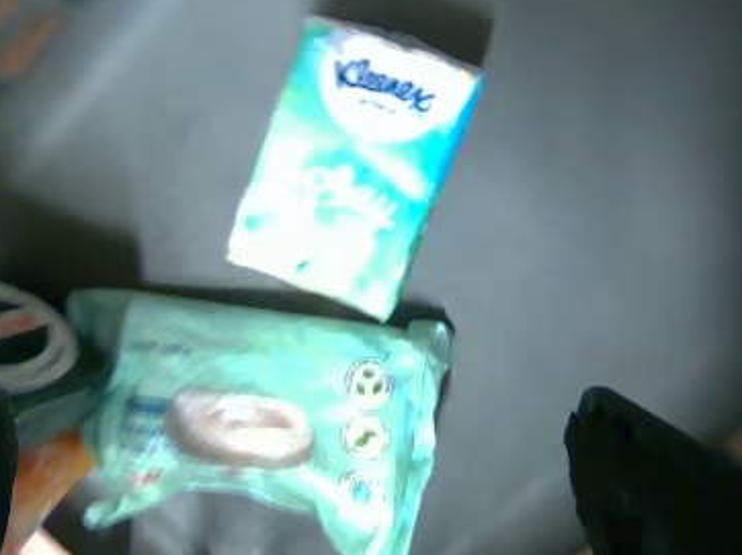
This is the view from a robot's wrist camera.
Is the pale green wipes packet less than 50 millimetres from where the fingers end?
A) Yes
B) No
B
